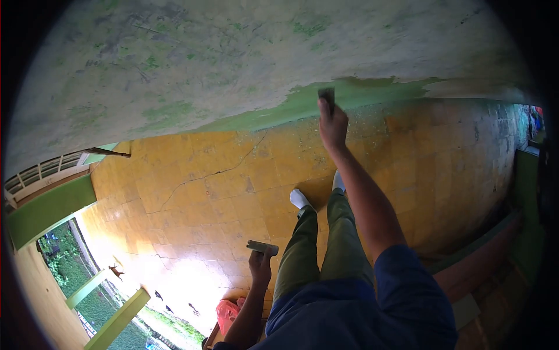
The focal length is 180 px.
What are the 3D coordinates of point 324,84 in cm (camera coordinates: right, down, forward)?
(10.9, -23.1, 36.0)

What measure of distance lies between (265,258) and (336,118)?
1.334 feet

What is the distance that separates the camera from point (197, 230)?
1.479 meters

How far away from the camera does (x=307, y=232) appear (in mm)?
957

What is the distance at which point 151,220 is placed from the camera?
159.2cm

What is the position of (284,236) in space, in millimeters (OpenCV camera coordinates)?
(48, 408, 1348)

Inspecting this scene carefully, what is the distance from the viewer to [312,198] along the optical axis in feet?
3.908

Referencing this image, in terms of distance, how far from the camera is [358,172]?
34.9 cm

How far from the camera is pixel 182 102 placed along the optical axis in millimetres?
244

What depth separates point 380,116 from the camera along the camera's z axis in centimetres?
95.4

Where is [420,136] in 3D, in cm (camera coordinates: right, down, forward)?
(97.4, -32.3, 90.2)

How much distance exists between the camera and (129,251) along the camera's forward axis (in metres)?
1.923

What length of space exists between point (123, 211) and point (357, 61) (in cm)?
272.7

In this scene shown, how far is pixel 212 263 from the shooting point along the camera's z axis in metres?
1.588
